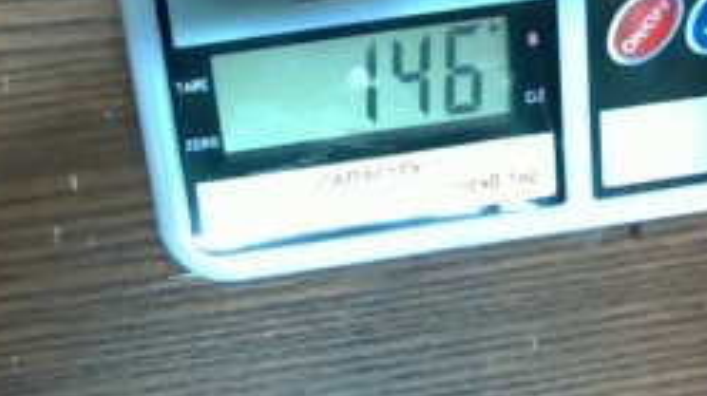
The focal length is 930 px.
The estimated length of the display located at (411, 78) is 5.2 cm.
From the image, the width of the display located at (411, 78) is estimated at 1.8 cm.
